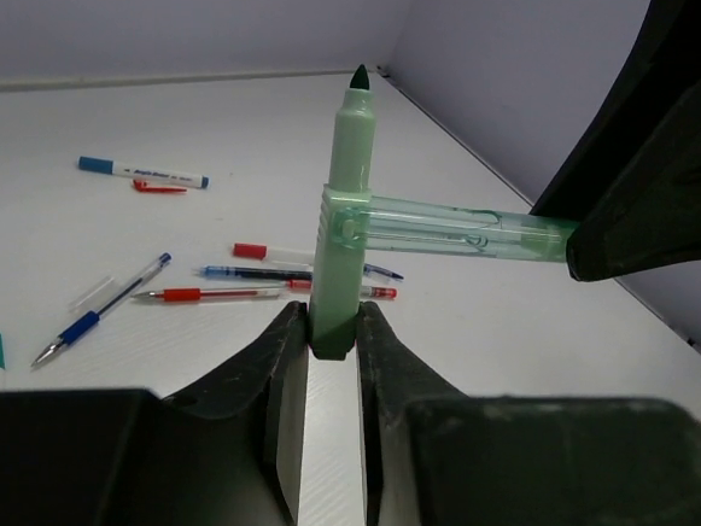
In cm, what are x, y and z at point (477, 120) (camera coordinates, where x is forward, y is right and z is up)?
(80.3, 21.7, 24.5)

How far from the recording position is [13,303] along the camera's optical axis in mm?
345

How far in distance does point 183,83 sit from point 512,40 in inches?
19.40

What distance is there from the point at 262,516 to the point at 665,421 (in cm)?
5.4

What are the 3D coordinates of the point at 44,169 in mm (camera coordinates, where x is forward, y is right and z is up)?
(438, -288, 88)

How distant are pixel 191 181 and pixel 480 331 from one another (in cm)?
34.0

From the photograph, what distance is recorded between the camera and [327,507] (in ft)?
1.063

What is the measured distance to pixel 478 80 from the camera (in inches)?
30.74

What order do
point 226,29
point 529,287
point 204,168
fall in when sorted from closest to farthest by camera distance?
1. point 204,168
2. point 529,287
3. point 226,29

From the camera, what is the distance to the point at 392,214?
118 mm

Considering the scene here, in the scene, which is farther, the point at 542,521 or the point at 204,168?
the point at 204,168

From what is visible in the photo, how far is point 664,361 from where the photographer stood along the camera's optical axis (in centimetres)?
56.9

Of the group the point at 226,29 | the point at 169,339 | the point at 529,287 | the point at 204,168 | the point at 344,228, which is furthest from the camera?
the point at 226,29

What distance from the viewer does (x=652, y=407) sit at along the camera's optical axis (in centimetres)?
3.5

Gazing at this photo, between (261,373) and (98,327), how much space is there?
31.9cm

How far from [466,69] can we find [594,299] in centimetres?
43.5

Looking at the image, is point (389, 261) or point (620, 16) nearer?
point (389, 261)

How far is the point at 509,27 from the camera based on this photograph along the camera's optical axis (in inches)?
28.22

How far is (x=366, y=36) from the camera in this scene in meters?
0.815

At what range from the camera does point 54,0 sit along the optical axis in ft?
1.617

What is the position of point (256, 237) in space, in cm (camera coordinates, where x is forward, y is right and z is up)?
(47.4, -9.4, 2.6)

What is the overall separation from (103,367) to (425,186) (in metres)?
0.456

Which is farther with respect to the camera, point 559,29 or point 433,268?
point 559,29
